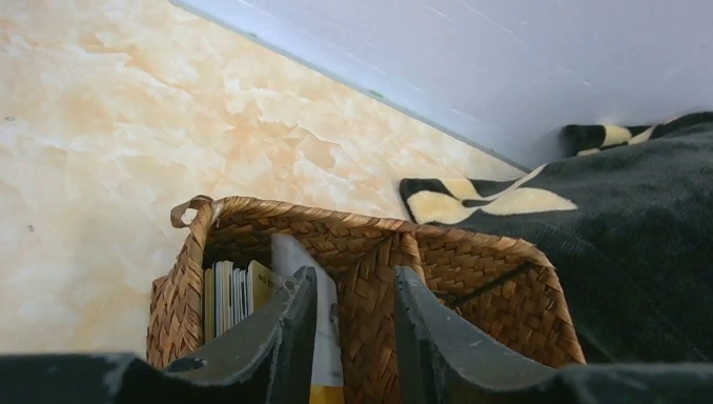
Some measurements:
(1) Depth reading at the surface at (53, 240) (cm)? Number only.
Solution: 19.5
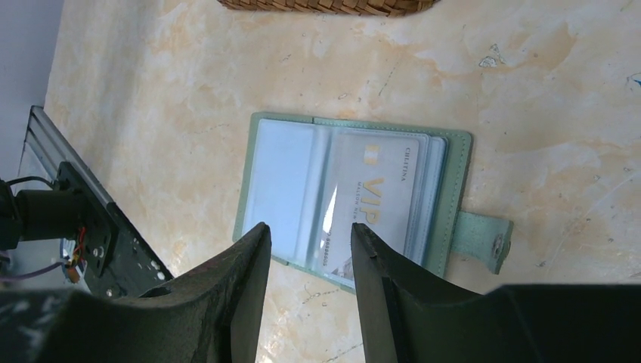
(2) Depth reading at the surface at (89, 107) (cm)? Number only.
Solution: 44.7
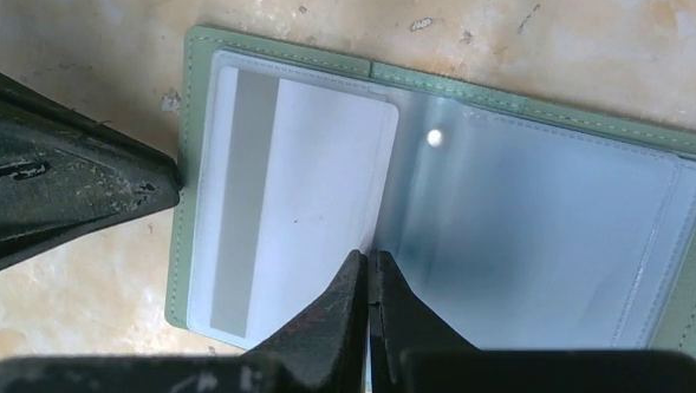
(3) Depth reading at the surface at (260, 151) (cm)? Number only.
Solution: 16.0
